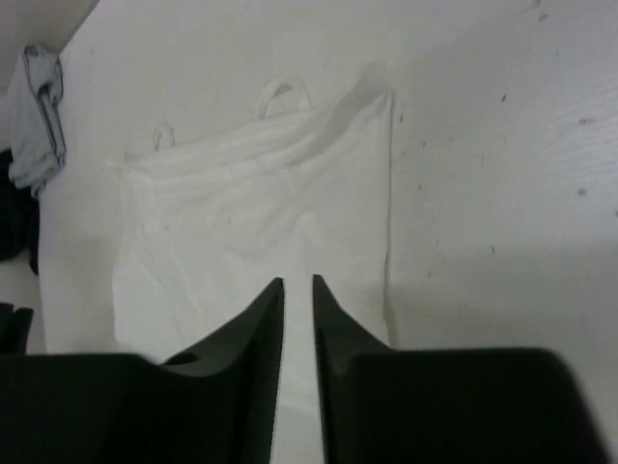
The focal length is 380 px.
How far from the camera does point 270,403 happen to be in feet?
0.327

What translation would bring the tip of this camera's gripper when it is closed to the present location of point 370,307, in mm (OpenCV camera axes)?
(40, 24, 78)

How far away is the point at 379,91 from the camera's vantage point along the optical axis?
0.217 meters

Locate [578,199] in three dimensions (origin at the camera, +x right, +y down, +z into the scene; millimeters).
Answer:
(114, -15, 159)

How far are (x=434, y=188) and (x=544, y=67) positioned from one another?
71mm

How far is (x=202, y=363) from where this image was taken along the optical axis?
0.230ft

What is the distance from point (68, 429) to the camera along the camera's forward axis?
3.0 cm

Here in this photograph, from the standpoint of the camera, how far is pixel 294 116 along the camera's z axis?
25.9cm

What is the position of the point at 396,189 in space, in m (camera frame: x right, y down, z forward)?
(0.048, -0.025, 0.213)

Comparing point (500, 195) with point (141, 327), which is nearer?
point (500, 195)

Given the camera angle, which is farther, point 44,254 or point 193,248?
point 44,254

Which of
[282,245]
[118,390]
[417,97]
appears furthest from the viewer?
[282,245]

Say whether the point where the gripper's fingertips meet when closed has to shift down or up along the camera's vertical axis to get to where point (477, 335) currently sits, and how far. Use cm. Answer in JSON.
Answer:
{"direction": "down", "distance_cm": 3.1}

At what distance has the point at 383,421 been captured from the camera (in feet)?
0.098

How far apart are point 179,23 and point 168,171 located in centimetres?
13.4

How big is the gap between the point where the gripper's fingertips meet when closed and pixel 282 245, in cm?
12.4

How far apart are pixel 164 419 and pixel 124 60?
0.467m

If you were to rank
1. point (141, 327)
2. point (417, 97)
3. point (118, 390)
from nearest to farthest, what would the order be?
point (118, 390)
point (417, 97)
point (141, 327)

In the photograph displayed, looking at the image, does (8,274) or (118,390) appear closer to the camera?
(118,390)

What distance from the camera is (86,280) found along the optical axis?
0.508 meters

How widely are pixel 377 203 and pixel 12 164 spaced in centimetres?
63.7

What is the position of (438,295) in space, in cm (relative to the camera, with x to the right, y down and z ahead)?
(6.8, 3.2, 20.0)

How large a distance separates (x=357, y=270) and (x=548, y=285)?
0.101 m

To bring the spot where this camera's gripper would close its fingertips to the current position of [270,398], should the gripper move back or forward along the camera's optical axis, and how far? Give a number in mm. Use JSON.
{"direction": "back", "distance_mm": 50}

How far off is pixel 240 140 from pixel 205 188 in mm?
59

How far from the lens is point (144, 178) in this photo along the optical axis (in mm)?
393

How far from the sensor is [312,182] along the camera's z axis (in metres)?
0.251
